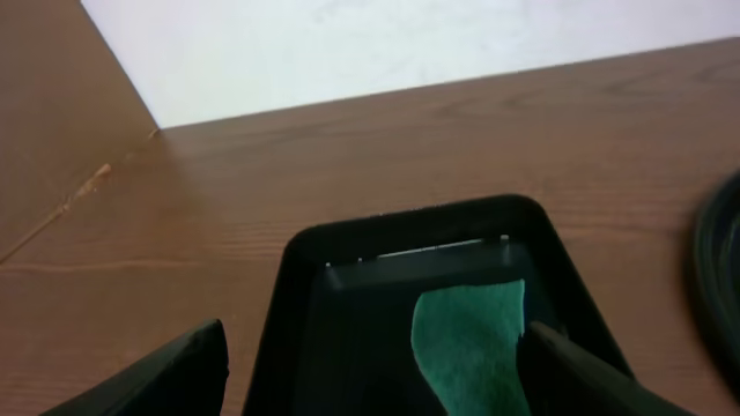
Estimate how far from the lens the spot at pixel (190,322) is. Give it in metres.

0.303 metres

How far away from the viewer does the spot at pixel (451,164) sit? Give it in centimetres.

39.3 centimetres

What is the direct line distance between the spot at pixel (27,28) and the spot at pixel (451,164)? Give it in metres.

0.569 metres

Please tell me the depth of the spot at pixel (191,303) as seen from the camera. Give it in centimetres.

32.0 centimetres

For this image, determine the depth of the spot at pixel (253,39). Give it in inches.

21.7 inches

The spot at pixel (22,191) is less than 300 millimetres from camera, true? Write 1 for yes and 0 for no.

0

